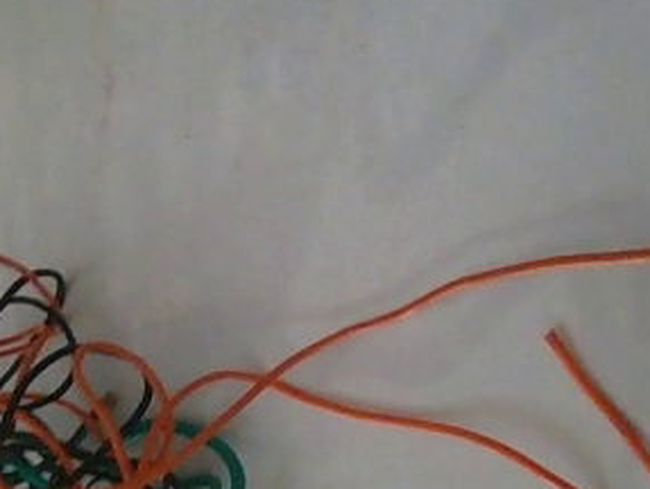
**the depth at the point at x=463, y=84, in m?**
0.148 m.

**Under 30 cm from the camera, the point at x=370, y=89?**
Yep.

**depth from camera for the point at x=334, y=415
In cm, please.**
17.3 cm.

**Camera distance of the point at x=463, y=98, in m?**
0.149 m.

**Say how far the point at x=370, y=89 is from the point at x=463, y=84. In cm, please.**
1.7 cm.

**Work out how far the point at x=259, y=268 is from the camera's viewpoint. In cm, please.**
17.6 cm.

